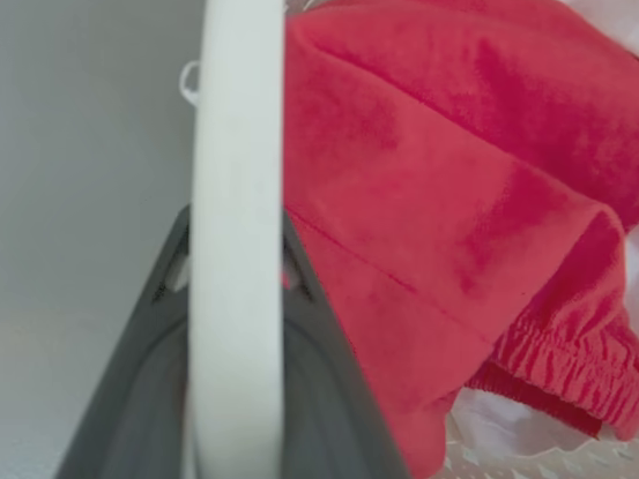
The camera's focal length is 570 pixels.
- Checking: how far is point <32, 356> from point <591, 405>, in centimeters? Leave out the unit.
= 19.0
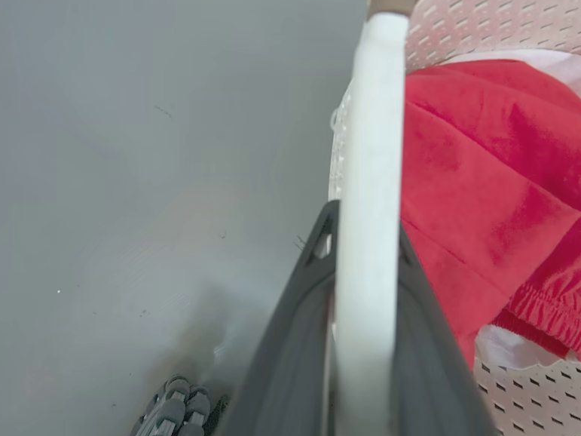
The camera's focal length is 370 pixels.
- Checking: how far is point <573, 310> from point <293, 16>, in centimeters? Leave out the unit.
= 31.5
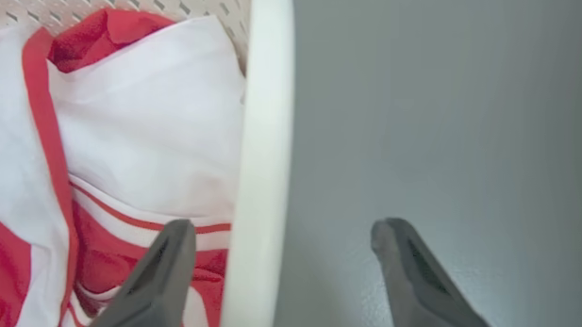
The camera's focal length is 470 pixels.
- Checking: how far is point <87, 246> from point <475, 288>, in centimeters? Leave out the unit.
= 17.9
